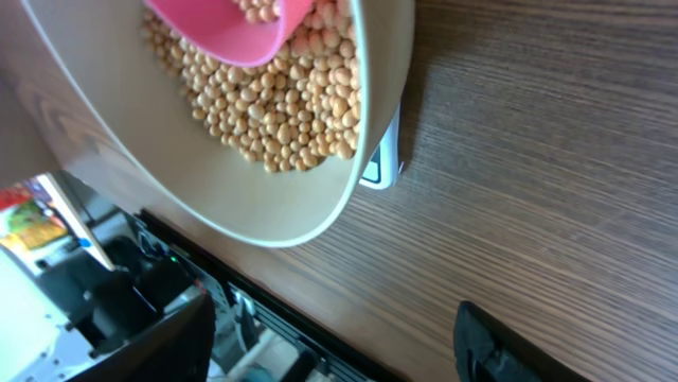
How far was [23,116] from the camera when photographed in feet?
2.368

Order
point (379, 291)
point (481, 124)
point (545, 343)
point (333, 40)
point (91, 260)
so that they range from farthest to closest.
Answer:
point (91, 260) > point (379, 291) > point (545, 343) > point (481, 124) > point (333, 40)

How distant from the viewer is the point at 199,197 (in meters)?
0.171

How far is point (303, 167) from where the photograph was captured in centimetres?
16.8

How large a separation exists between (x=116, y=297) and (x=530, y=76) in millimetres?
502

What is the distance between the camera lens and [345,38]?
0.440 feet

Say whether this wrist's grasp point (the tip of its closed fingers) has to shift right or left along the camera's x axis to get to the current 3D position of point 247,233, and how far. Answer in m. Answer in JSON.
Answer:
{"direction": "left", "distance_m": 0.039}

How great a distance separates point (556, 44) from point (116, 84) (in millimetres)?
199

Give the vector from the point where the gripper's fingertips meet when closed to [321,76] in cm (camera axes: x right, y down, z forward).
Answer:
(-0.6, -8.3, 5.0)

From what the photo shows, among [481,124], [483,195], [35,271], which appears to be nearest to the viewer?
[481,124]

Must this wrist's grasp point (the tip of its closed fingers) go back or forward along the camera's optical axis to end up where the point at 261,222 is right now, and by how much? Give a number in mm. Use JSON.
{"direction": "forward", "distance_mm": 62}

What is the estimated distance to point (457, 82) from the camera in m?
0.161

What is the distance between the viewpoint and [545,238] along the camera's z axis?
0.177 m

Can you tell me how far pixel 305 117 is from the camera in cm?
16.1

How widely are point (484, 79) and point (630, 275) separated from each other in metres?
0.116

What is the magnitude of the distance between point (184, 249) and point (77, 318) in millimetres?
150

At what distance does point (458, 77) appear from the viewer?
159 millimetres

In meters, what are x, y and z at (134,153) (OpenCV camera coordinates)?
(-0.101, -0.019, 0.171)

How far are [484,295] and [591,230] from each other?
0.274 feet

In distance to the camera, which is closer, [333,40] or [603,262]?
[333,40]

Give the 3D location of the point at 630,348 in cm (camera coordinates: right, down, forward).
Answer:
(15.8, 8.4, 18.2)

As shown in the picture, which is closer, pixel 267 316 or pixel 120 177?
pixel 267 316

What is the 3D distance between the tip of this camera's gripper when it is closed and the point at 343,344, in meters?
0.331

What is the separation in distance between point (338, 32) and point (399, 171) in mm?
98

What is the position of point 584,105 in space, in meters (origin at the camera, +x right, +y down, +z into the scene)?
(0.099, -0.034, 0.136)

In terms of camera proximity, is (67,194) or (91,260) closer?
(67,194)

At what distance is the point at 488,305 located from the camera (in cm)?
22.6
